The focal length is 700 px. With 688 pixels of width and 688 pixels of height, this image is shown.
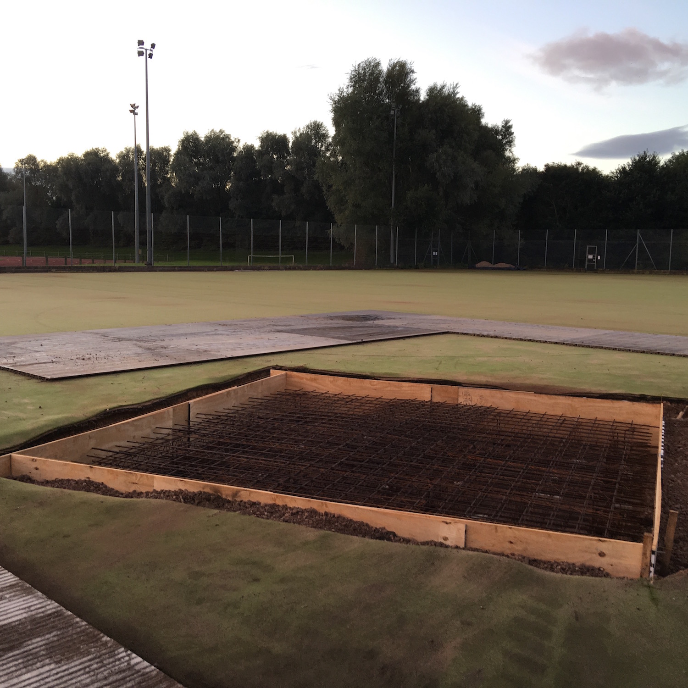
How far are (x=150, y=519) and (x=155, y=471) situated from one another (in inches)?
40.3

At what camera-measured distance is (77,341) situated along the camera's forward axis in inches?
334

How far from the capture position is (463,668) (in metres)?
2.07

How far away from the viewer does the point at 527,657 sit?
2133mm

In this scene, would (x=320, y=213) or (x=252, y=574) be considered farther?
(x=320, y=213)

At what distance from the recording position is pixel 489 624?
2.29 m

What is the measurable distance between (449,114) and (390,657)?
43502 mm

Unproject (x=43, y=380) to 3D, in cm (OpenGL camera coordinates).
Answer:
(-265, -33, -614)

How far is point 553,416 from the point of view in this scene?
5.54 m

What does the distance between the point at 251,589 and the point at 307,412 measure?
120 inches

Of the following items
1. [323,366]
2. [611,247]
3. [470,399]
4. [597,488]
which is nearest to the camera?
[597,488]

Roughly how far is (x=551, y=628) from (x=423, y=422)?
301 cm

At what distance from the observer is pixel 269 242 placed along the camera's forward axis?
3691 cm

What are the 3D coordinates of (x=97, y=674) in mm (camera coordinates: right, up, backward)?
(-702, -938, -1982)

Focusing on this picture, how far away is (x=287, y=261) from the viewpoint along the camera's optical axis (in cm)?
3784

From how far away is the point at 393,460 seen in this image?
4.34m

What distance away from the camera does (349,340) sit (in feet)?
29.5

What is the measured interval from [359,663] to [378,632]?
18 centimetres

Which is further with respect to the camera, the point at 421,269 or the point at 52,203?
the point at 52,203

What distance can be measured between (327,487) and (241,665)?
70.3 inches

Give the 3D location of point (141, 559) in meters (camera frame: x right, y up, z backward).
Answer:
(-0.80, -0.85, -2.76)

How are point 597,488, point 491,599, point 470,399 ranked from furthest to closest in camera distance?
point 470,399 > point 597,488 > point 491,599

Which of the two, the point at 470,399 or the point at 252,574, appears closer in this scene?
the point at 252,574
